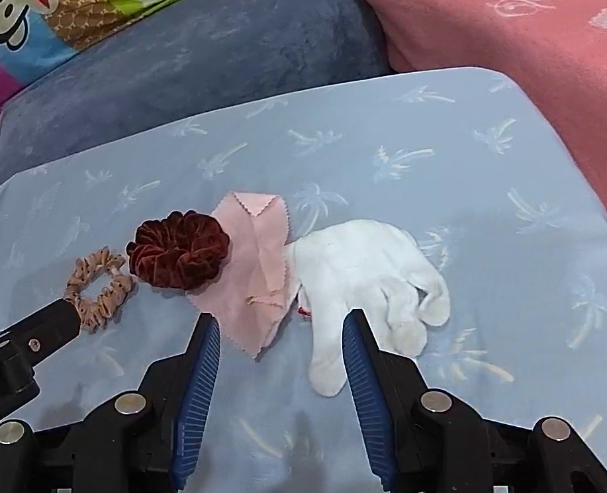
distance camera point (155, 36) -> 708 millimeters
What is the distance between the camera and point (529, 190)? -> 280 millimeters
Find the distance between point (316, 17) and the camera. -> 610 millimeters
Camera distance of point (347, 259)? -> 264 millimeters
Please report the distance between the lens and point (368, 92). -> 393 millimeters
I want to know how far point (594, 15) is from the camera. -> 334 millimeters
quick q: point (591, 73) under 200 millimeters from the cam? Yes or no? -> No
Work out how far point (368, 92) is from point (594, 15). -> 306 millimeters
